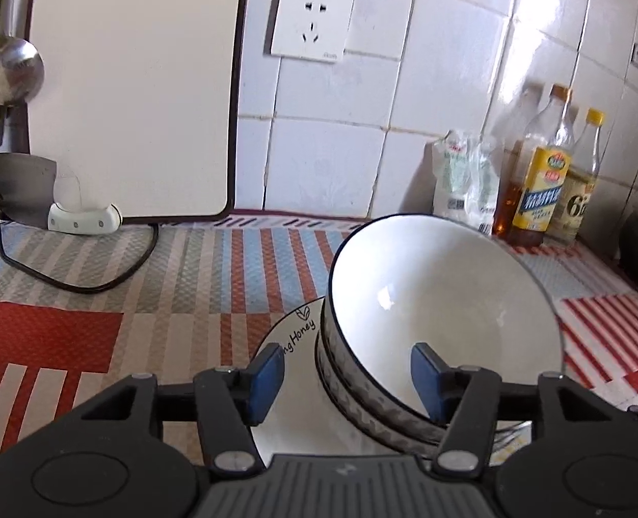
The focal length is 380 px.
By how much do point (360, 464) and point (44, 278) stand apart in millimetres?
379

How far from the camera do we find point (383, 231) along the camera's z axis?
6.73 inches

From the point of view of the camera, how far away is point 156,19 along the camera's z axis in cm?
32.6

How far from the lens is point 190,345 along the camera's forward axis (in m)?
0.288

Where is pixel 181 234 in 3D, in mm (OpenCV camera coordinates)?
(-162, -29, 427)

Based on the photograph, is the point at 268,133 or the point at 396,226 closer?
the point at 396,226

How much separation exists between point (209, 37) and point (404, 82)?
0.249 meters

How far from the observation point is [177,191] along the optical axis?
421mm

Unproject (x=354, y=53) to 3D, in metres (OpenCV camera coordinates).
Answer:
(0.040, -0.252, 0.416)

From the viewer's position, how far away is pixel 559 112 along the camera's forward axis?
454mm

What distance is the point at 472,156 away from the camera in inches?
19.82

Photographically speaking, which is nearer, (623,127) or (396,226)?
(396,226)

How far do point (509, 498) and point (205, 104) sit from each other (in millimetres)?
427

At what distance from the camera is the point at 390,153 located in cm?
49.9

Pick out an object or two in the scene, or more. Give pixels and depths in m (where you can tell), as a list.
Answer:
- ladle [11,71]
- white cutting board [136,86]: 0.356 m
- white bag [462,183]: 0.497 m
- top bowl [442,295]: 0.179 m
- knife [85,216]: 0.375 m

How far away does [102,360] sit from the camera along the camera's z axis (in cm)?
25.5

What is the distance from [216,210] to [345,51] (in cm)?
24.9
